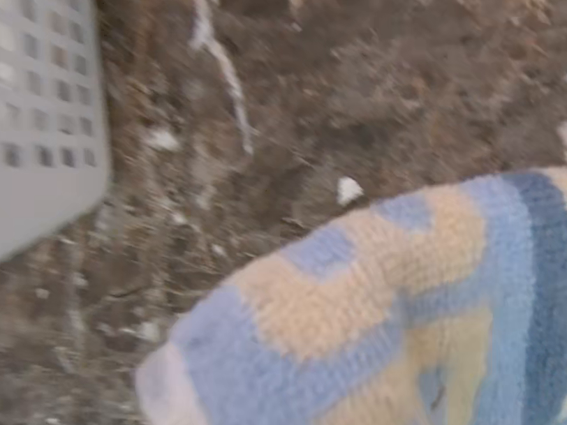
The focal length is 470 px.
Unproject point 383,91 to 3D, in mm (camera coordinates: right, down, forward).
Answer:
(38, -42, 177)

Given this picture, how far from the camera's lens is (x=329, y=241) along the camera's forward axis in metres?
0.07

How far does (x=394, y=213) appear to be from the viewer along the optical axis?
77 millimetres

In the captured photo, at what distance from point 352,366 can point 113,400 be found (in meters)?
0.21

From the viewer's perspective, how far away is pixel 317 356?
6.4 cm

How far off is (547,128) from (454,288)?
112mm

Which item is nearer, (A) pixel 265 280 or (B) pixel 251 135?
(A) pixel 265 280

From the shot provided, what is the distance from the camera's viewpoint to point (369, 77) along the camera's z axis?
179 mm

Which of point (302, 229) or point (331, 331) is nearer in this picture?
point (331, 331)

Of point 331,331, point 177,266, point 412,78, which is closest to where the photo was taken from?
point 331,331

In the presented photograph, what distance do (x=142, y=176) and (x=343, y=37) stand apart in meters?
0.10

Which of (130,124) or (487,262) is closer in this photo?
(487,262)

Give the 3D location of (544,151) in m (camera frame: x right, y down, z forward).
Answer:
(0.093, -0.021, 0.154)

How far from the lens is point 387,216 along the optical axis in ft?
0.25

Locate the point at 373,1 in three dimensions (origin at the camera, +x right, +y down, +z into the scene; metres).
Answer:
(0.034, -0.072, 0.176)

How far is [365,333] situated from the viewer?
0.07m

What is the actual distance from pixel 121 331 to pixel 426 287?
0.20 meters

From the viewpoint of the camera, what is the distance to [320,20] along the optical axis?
0.606 ft

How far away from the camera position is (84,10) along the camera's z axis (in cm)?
21.0

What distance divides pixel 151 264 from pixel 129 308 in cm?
2.4

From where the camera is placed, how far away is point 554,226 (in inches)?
2.96

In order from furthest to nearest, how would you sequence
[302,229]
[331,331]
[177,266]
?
[177,266] > [302,229] > [331,331]

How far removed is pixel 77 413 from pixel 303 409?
22.7 centimetres
